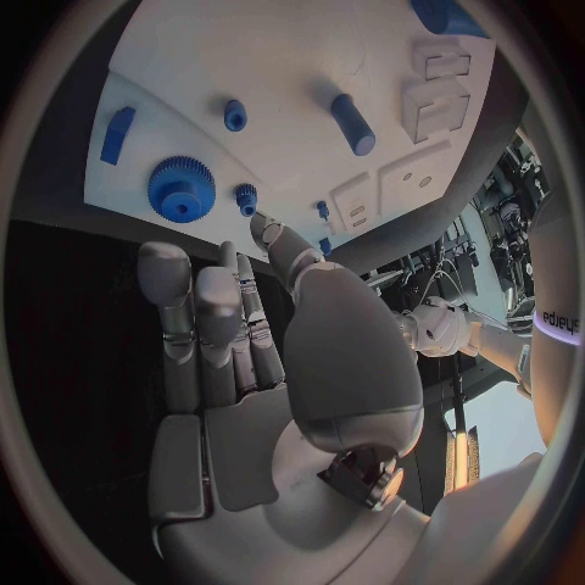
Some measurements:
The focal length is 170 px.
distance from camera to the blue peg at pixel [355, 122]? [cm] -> It's roughly 7.3 cm from the lens.
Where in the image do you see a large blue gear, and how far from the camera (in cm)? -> [180, 188], 10.2 cm
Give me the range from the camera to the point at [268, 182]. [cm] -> Its depth is about 13.8 cm.
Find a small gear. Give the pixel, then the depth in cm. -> [248, 196], 14.2 cm
